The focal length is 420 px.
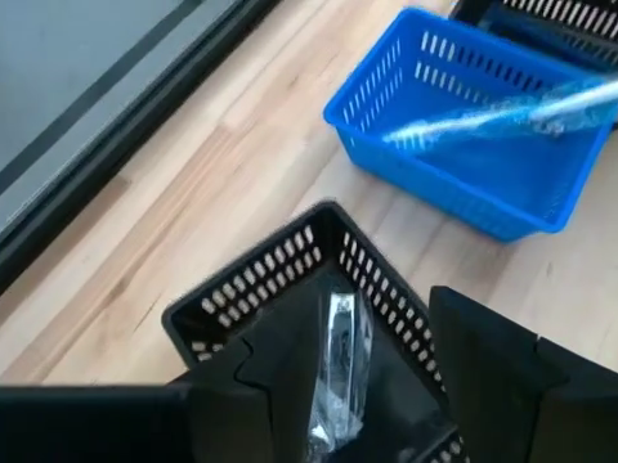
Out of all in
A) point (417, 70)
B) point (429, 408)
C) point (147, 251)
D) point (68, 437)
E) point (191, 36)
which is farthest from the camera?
point (191, 36)

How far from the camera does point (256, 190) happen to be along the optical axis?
301 mm

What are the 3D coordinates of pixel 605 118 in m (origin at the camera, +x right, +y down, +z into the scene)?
(0.175, -0.066, 0.232)

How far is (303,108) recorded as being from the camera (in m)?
0.33

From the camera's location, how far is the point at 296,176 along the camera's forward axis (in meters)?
0.30

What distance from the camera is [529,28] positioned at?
0.33 m

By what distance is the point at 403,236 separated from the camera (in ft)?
0.91

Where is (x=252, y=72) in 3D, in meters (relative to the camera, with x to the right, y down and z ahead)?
(-0.045, -0.130, 0.347)

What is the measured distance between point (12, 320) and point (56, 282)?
1.34 inches

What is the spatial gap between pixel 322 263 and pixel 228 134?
130 mm

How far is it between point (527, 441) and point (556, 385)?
0.035 ft

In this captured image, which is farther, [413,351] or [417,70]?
[417,70]

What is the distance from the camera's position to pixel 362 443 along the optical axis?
0.751 feet

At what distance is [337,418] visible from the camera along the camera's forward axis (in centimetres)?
22.6

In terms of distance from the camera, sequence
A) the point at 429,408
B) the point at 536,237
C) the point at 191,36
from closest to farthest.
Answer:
the point at 429,408, the point at 536,237, the point at 191,36

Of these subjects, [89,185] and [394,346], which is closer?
[394,346]

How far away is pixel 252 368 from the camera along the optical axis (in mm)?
65

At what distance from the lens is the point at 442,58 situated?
29.5 centimetres

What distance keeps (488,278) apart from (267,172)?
0.555ft

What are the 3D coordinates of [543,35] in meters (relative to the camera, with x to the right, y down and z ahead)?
(0.191, -0.160, 0.325)

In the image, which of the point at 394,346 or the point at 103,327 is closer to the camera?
the point at 394,346

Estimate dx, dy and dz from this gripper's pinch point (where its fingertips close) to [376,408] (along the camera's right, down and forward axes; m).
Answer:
(0.021, 0.081, 0.127)

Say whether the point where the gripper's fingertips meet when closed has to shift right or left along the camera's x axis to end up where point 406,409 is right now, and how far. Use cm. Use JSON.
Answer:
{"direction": "right", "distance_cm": 3.8}

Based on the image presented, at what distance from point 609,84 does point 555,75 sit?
0.109 ft

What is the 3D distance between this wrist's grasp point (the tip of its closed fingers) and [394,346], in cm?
15.1

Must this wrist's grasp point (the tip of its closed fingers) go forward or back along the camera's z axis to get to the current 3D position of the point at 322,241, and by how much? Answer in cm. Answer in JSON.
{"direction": "forward", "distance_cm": 14.4}

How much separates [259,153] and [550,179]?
20.6 cm
